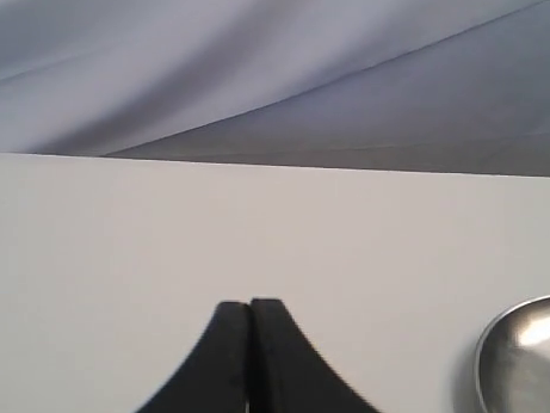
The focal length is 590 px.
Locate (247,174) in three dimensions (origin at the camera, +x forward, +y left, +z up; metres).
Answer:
(0.667, 0.031, 0.036)

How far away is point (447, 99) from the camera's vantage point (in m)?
1.069

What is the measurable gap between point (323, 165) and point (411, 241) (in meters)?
0.581

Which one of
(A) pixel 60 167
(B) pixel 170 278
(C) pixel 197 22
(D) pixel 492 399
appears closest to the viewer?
(D) pixel 492 399

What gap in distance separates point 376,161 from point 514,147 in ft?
0.831

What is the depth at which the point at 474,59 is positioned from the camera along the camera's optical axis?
103.8 cm

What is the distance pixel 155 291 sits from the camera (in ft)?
1.529

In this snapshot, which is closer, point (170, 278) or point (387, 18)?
point (170, 278)

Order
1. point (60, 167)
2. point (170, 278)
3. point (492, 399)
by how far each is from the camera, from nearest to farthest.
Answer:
point (492, 399) < point (170, 278) < point (60, 167)

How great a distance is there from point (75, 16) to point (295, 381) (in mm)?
1009

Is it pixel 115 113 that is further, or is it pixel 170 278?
pixel 115 113

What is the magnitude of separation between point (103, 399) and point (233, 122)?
2.487 ft

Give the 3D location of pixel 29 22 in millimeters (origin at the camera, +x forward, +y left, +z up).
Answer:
(975, 412, 309)

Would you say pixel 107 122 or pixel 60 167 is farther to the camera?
pixel 107 122

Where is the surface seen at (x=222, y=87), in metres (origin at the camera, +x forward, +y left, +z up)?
(1.038, 0.093, 0.210)

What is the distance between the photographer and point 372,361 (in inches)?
15.97

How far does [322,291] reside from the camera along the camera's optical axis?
474 mm

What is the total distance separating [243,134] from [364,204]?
1.692 feet

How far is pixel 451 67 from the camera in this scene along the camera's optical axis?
1.042 m

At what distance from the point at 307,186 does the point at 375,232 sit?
112mm

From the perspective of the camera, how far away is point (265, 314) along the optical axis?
0.107m

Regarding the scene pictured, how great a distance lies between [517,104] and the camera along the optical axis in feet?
3.546

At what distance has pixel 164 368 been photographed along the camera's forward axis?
0.392 meters
